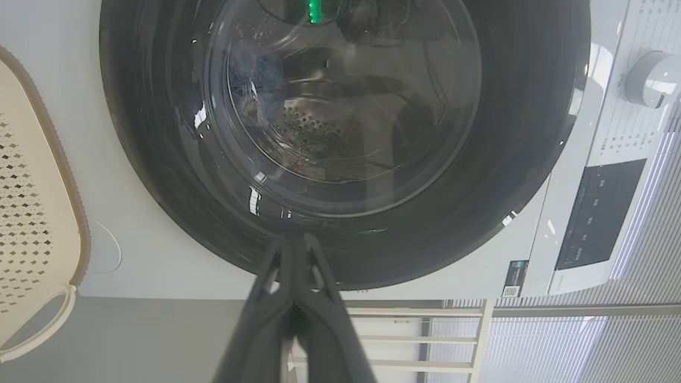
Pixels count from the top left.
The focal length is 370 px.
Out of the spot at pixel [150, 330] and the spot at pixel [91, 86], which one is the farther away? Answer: The spot at pixel [150, 330].
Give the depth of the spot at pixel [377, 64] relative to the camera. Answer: ~0.410m.
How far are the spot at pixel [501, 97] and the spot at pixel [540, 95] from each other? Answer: ~0.034m.
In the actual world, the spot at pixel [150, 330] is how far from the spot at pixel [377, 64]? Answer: ~0.773m.
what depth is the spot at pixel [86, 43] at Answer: ~0.375m.
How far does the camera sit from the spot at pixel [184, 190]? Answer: ~0.419m.
